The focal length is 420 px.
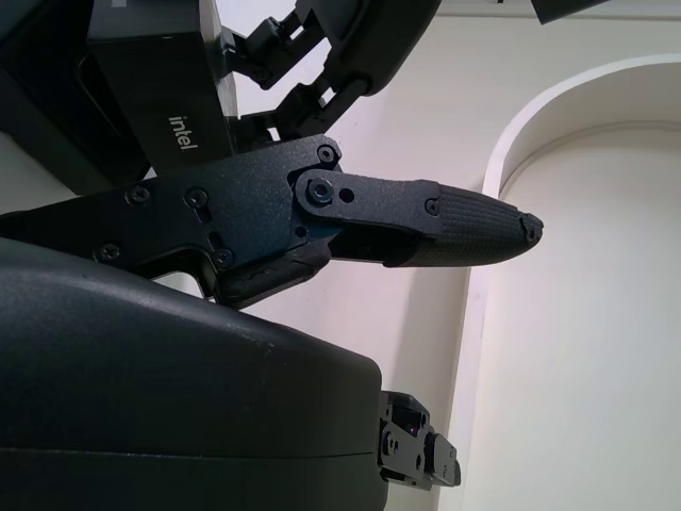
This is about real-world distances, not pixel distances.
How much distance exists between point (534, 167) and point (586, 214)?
0.172 metres

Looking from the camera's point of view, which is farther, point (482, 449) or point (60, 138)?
point (482, 449)

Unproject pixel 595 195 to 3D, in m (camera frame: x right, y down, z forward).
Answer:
(0.589, -0.147, 0.994)

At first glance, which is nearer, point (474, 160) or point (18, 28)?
point (18, 28)

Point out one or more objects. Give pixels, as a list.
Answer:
- lid (161, 89)

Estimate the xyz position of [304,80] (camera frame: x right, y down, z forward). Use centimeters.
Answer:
(-5.4, -21.5, 50.8)

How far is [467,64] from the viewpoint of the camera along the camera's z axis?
1.228m

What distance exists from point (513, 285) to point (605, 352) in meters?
0.222

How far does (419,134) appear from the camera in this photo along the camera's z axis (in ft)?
3.773

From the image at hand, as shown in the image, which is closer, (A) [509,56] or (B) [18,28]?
(B) [18,28]

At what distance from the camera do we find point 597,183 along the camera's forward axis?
1.006m

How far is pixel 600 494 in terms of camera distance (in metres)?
0.751

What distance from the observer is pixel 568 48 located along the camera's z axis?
120.2 cm

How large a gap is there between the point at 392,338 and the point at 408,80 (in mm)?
755

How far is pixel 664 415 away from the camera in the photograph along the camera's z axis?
0.783 m

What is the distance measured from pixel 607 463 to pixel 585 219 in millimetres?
517

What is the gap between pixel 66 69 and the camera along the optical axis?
6.96 inches

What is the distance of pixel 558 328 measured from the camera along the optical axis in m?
0.879
